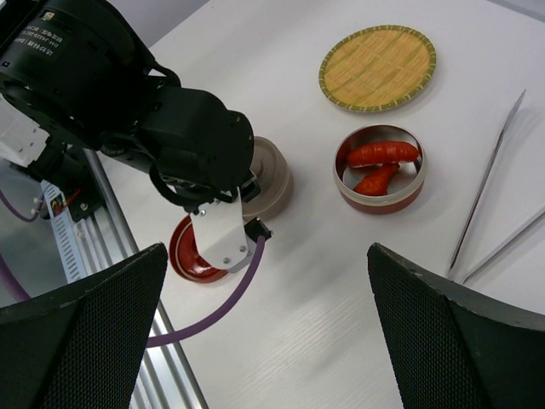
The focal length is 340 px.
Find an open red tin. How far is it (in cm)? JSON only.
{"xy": [379, 205], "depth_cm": 41.0}
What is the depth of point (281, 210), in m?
0.490
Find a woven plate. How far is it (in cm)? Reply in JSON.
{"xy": [379, 67], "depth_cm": 53.6}
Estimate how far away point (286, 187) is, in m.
0.459
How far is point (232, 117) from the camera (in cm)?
22.9
